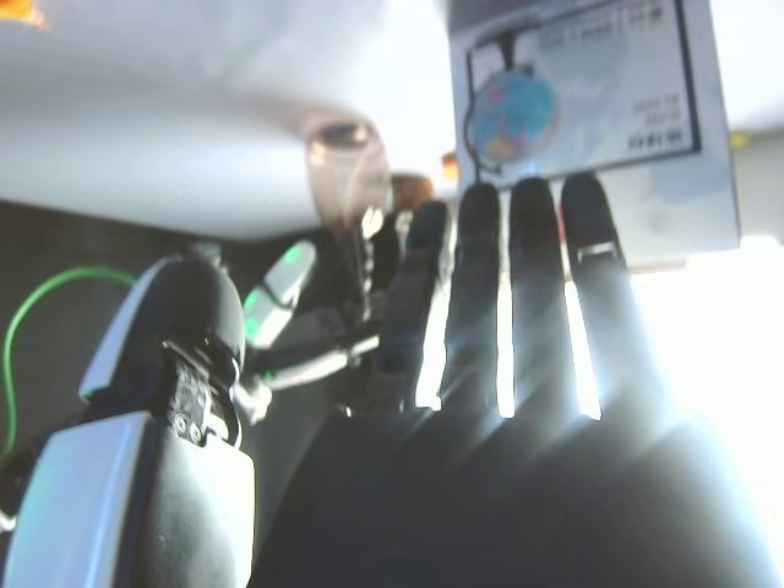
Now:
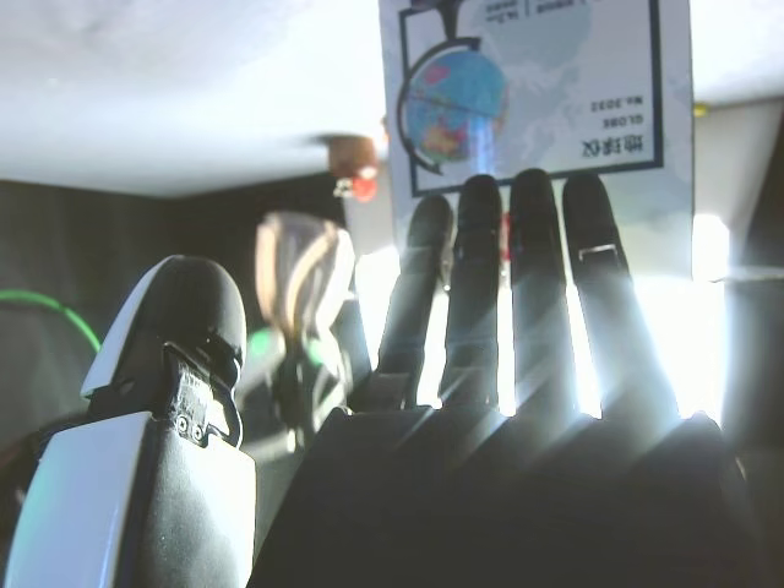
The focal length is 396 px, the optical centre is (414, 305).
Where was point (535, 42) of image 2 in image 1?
[581, 61]
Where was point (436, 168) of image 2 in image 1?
[498, 169]
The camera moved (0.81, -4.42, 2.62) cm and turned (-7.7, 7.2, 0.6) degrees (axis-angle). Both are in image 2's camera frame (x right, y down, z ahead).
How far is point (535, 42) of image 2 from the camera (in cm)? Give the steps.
Match in image 1: (581, 61)
Lens distortion: small
Corrected for the turn = (581, 61) rotated by (7.7, -7.2, -0.6) degrees = (535, -7)
Shift in y = -7 - 42 = -49 px
Pixels from centre = -7 - 305 = -312 px
Depth = (focal length * move down - pixels from centre * move ahead) / shift = (396 * (-4.42) - (-312) * 2.62) / (-49) = (-1750.32 - (-817.44)) / (-49) = -932.88 / (-49) = 19.0 cm
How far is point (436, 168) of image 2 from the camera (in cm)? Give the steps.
Match in image 1: (498, 169)
Lens distortion: small
Corrected for the turn = (498, 169) rotated by (7.7, -7.2, -0.6) degrees = (449, 109)
Shift in y = 109 - 168 = -59 px
Pixels from centre = 109 - 305 = -196 px
Depth = (focal length * move down - pixels from centre * move ahead) / shift = (396 * (-4.42) - (-196) * 2.62) / (-59) = (-1750.32 - (-513.52)) / (-59) = -1236.8 / (-59) = 21.0 cm
